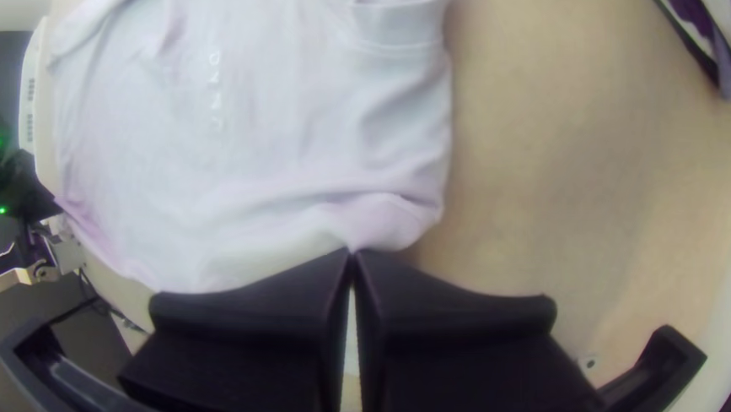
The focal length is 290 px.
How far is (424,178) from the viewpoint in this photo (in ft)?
0.473

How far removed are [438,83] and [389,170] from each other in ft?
0.173

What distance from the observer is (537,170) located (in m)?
0.139

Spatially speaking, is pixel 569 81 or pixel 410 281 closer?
pixel 410 281

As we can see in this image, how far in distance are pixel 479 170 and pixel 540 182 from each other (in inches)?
1.47

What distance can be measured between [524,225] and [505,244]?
0.052ft

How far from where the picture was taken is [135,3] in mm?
168

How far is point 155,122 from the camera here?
194 millimetres

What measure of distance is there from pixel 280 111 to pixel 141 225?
0.207m

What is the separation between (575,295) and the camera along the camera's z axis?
151 millimetres

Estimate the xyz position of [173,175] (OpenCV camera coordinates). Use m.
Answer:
(-0.159, -0.022, 0.201)

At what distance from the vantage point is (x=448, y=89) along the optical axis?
13.9cm

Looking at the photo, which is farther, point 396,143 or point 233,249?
point 233,249

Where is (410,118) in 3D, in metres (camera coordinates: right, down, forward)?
(0.023, -0.044, 0.141)

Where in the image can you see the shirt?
[375, 222]

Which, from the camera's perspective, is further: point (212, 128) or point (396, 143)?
point (212, 128)

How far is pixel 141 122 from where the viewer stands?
7.82 inches

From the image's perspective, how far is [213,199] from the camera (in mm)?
196
